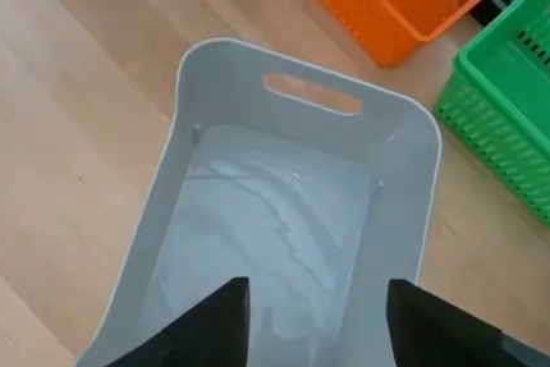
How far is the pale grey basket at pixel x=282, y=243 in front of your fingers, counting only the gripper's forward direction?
0.153 metres
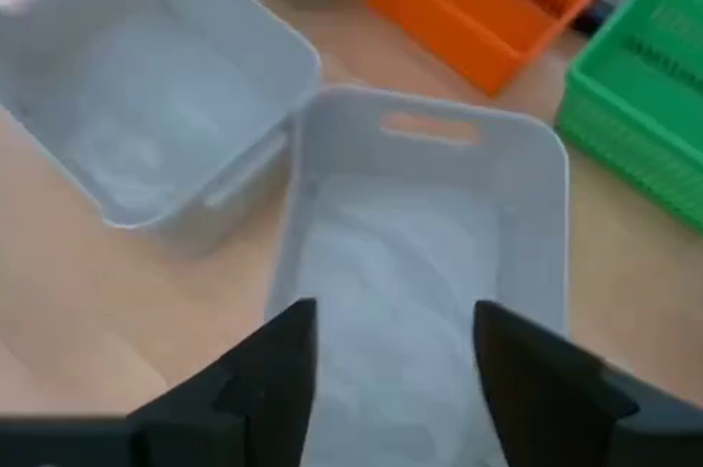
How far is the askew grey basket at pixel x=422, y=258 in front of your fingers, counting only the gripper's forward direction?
0.177 metres
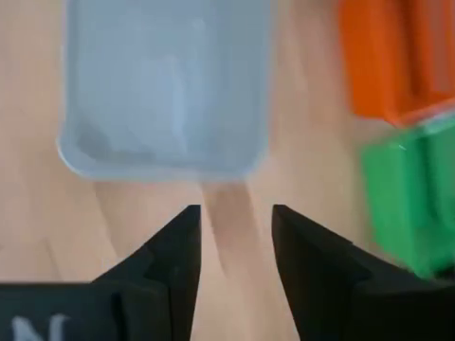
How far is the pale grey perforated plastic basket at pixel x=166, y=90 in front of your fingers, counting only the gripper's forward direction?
0.191 metres
